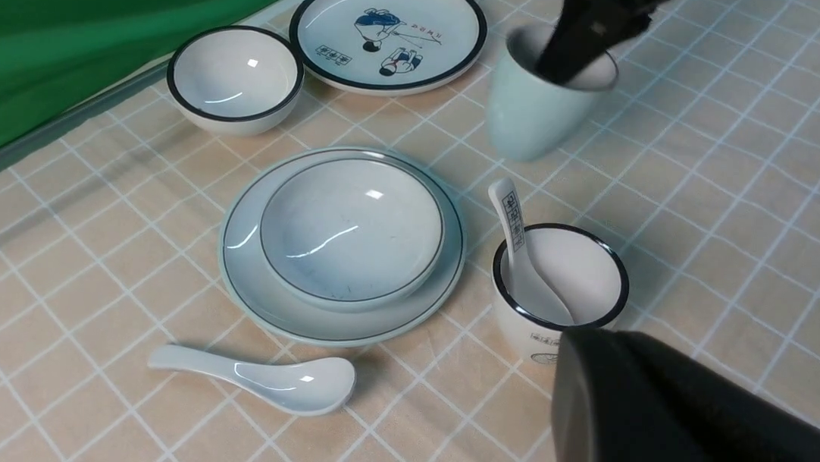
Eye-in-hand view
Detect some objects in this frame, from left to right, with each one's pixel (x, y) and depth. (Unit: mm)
light blue plate: [269, 303]; 471 mm
white ceramic spoon: [320, 386]; 435 mm
white ceramic spoon: [530, 290]; 435 mm

